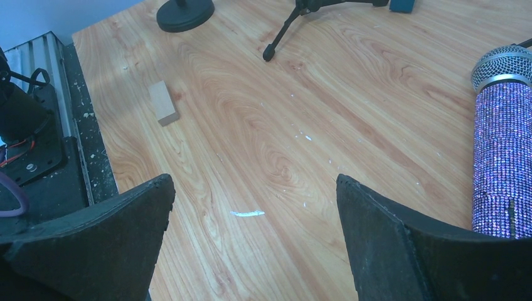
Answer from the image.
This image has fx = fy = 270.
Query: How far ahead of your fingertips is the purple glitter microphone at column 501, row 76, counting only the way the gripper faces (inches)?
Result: 5.2 inches in the pointing direction.
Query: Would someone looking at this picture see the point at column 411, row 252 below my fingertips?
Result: Yes.
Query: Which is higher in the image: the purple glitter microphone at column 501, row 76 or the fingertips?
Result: The purple glitter microphone at column 501, row 76 is higher in the image.
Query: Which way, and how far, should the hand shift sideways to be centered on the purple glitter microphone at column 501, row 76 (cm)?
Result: My estimate is 22.8 centimetres to the right.
